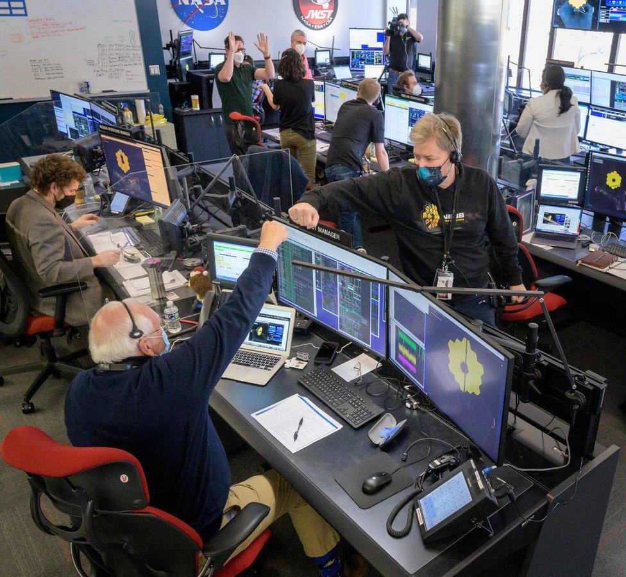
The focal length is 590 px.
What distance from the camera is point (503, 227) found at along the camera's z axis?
2.68 m

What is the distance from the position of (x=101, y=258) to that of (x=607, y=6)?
6.90m

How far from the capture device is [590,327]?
4.00m

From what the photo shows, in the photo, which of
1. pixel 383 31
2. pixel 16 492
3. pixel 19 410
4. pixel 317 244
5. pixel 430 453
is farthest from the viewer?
pixel 383 31

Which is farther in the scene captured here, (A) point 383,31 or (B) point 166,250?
(A) point 383,31

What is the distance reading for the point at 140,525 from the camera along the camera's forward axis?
5.02ft

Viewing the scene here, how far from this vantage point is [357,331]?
2285mm

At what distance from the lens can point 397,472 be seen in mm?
1850

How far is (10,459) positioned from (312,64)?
9183 millimetres

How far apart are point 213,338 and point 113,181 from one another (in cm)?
290

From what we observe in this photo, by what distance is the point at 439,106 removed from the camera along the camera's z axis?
4008 millimetres

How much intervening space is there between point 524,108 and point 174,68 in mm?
4737

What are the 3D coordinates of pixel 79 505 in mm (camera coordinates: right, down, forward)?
(-605, 563, 1520)

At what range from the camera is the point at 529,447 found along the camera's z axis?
6.21 feet

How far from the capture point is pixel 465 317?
1791 millimetres

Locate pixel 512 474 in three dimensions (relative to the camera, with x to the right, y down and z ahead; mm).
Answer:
(610, 571, 1795)

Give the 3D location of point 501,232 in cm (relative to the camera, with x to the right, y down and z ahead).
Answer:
(86, -26, 269)

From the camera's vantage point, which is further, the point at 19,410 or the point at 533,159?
the point at 533,159

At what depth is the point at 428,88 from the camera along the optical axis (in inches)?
305

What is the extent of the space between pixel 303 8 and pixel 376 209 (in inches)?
326

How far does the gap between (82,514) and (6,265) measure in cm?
197

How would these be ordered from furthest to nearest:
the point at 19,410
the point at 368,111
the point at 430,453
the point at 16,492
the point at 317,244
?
the point at 368,111 → the point at 19,410 → the point at 16,492 → the point at 317,244 → the point at 430,453

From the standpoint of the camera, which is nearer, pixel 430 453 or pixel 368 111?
pixel 430 453
